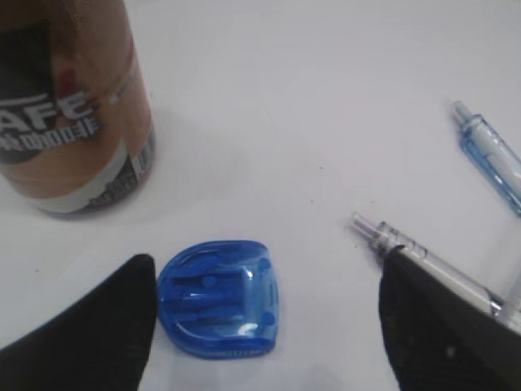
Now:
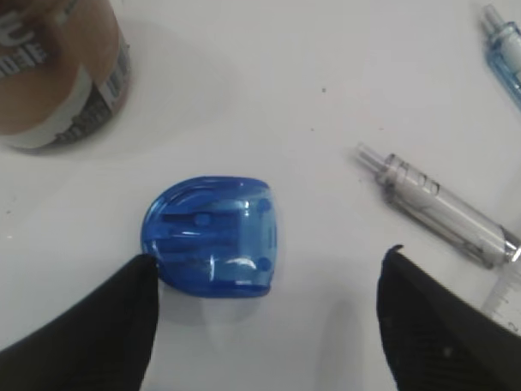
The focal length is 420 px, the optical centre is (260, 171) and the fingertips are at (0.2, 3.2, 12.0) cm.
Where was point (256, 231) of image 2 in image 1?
[259, 288]
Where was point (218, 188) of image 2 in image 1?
[222, 251]
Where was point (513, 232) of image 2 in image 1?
[498, 294]
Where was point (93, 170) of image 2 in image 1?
[115, 235]
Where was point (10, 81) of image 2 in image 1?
[66, 148]
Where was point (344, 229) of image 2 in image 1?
[341, 290]
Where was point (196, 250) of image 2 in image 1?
[204, 310]
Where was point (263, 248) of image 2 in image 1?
[266, 304]
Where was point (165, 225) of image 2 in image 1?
[176, 288]
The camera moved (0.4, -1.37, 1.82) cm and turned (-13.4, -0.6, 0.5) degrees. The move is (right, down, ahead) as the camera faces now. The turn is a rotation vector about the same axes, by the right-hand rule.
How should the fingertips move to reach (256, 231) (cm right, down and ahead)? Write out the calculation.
In image 1: (259, 288)
Lens distortion: small
Corrected for the turn = (259, 288) rotated by (13.4, 0.6, -0.5) degrees = (264, 187)
Disparity in y = 187 − 231 = -44 px
Pixels from centre = 187 − 171 = 16 px
Depth = (focal length × move down − pixels from centre × move ahead) ÷ disparity = (420 × (-1.37) − 16 × 1.82) ÷ (-44) = (-575.4 − 29.12) ÷ (-44) = -604.52 ÷ (-44) = 13.7 cm
Right of the camera = (x − centre x) × depth ÷ focal length = (256 − 260) × 13.7 ÷ 420 = -0.1 cm
Down from the camera = (y − centre y) × depth ÷ focal length = (231 − 171) × 13.7 ÷ 420 = 2.0 cm
From the fingertips = (right, down, depth) − fingertips = (-0.1, 2.0, 13.7) − (0.2, 3.2, 12.0) = (-0.3, -1.2, 1.7) cm
Would the fingertips close on that exact spot? no
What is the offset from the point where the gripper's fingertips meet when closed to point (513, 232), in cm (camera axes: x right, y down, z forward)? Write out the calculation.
In image 1: (498, 294)
Lens distortion: small
Corrected for the turn = (498, 294) rotated by (13.4, 0.6, -0.5) degrees = (495, 191)
Disparity in y = 191 − 232 = -41 px
Pixels from centre = 191 − 171 = 20 px
Depth = (focal length × move down − pixels from centre × move ahead) ÷ disparity = (420 × (-1.37) − 20 × 1.82) ÷ (-41) = (-575.4 − 36.4) ÷ (-41) = -611.8 ÷ (-41) = 14.9 cm
Right of the camera ≈ 8.8 cm
Down from the camera ≈ 2.1 cm
From the fingertips = (right, down, depth) − fingertips = (8.8, 2.1, 14.9) − (0.2, 3.2, 12.0) = (8.6, -1.1, 2.9) cm
Would the fingertips close on that exact spot? no
